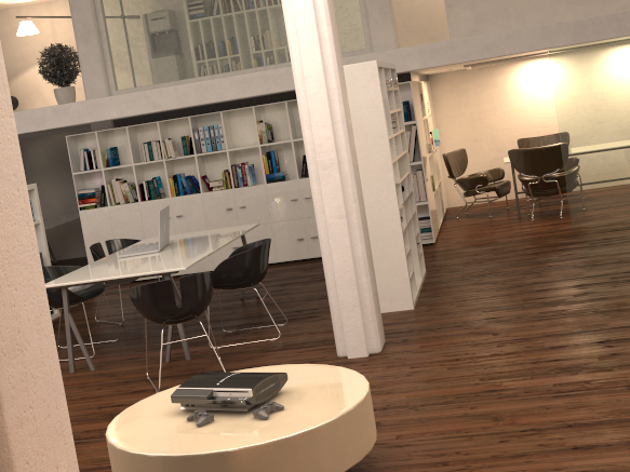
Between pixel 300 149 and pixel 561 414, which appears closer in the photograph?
pixel 561 414

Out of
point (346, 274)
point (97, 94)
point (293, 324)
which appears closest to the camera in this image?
point (346, 274)

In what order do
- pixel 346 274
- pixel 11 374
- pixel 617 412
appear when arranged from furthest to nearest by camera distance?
pixel 346 274 → pixel 617 412 → pixel 11 374

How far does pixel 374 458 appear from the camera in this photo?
20.5 ft

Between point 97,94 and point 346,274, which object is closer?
point 346,274

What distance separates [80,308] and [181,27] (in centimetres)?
478

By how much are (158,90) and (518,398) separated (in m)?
9.06

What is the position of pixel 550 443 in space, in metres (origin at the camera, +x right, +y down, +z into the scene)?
(1.47, 1.29, 6.03)

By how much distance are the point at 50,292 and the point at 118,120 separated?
5.70 meters

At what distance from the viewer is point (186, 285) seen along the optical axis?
28.2 feet

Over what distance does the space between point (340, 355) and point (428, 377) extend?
1253mm

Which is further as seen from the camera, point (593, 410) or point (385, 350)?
point (385, 350)

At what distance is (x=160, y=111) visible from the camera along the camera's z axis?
1464cm

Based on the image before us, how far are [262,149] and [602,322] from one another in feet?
24.2

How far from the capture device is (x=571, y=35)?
13.3 m

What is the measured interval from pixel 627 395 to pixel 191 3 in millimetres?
10682

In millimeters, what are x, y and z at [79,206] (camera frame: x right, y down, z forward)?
(-3776, -472, 15420)

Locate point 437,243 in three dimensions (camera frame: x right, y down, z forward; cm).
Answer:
(186, 11, 1460)

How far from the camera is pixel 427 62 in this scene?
44.8ft

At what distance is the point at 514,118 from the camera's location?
18.3m

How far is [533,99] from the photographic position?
59.6 feet

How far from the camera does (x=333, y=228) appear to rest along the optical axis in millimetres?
8631

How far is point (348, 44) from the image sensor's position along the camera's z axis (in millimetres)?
14887
